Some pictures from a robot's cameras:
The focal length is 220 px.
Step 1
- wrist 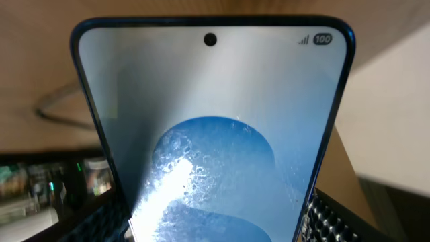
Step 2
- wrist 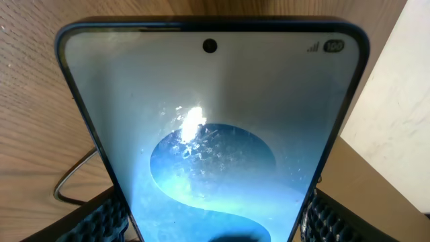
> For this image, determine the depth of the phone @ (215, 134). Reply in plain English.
That's 70 mm.
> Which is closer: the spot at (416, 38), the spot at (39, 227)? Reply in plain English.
The spot at (39, 227), by the look of it.
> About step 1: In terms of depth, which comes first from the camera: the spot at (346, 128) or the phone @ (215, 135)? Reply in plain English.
The phone @ (215, 135), it seems.
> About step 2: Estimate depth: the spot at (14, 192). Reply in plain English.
Maybe 232 mm.
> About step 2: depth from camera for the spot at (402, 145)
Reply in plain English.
586 mm from the camera.
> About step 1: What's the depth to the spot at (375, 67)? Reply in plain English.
Estimated at 555 mm.
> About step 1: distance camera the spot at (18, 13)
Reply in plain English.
Its depth is about 117 mm.
